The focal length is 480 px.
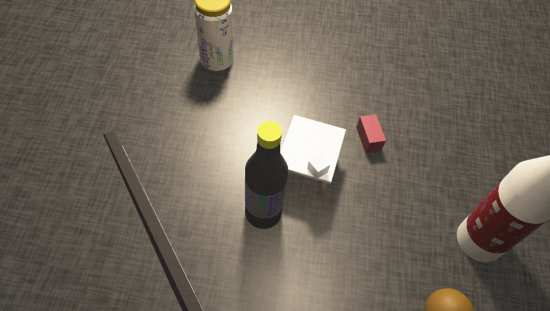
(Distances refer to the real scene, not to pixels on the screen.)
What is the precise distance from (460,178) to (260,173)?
0.398m

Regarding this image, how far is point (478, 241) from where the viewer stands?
71.5cm

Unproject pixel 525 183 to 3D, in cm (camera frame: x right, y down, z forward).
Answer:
(31.3, 3.5, 59.4)

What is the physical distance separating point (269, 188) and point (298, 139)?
15.7 cm

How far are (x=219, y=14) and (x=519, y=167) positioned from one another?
52.1 cm

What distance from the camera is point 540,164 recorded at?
0.582 m

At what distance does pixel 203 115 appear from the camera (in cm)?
87.2

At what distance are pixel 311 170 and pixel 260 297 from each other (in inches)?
8.07

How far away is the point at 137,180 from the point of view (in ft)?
0.999

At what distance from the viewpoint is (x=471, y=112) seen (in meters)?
0.910

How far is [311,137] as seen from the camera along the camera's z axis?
2.561 feet

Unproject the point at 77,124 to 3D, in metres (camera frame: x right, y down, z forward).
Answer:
(-0.351, -0.055, 0.846)

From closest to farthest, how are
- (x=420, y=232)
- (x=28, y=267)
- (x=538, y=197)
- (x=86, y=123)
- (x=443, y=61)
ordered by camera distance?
(x=538, y=197)
(x=28, y=267)
(x=420, y=232)
(x=86, y=123)
(x=443, y=61)

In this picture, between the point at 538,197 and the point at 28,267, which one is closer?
the point at 538,197

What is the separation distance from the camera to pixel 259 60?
37.43 inches

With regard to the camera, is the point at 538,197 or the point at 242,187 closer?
the point at 538,197

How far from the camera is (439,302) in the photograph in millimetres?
655

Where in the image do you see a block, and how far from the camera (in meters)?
(370,133), 0.828 meters

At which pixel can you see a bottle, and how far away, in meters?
(266, 178), 0.632 meters
